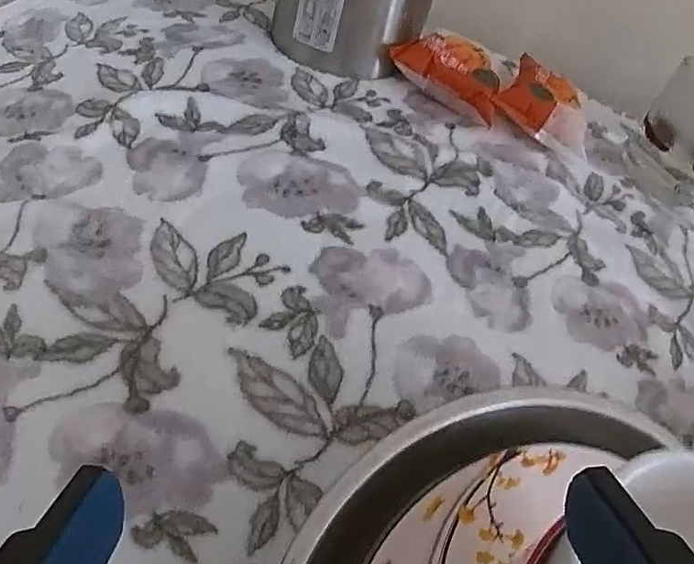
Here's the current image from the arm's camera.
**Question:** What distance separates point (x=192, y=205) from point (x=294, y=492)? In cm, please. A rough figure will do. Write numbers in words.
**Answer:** Eighteen centimetres.

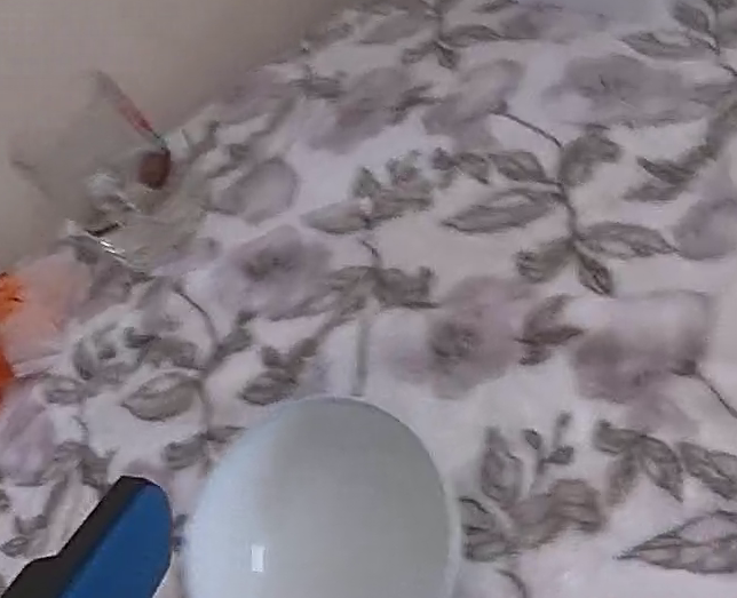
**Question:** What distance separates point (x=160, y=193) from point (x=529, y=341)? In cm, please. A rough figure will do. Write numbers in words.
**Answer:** Twenty-five centimetres.

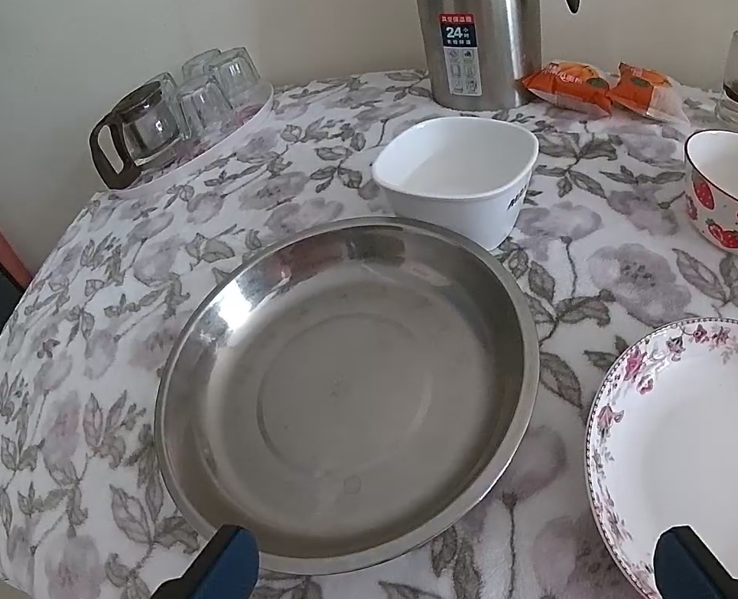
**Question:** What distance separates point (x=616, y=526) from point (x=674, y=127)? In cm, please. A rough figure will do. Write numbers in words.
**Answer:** Forty-one centimetres.

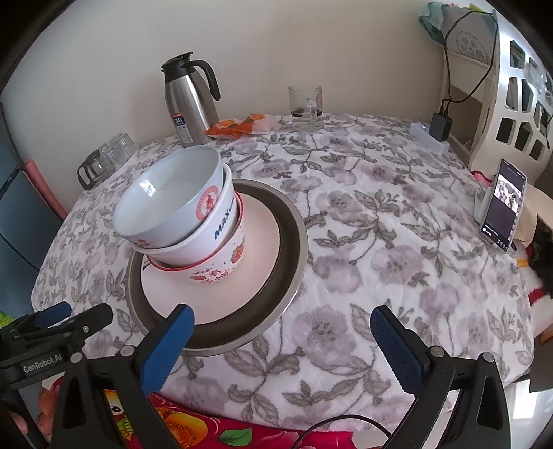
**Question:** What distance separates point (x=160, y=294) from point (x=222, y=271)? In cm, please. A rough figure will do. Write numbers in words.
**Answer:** Nine centimetres.

